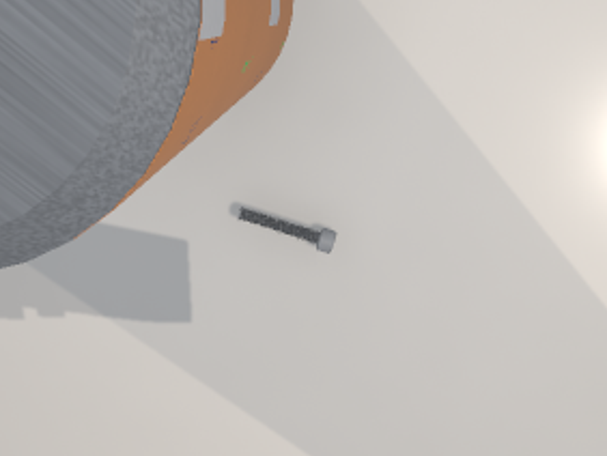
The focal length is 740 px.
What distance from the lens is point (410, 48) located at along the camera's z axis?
0.189 metres

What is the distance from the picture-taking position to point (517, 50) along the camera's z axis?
0.617 ft

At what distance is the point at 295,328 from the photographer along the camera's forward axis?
0.689 ft

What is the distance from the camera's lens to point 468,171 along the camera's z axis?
0.644ft

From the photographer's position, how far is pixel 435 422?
21.6cm

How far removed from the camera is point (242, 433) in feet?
0.721

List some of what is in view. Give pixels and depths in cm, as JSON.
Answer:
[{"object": "bolt", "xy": [300, 233], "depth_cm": 19.8}]

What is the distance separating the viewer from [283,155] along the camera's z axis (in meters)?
0.198
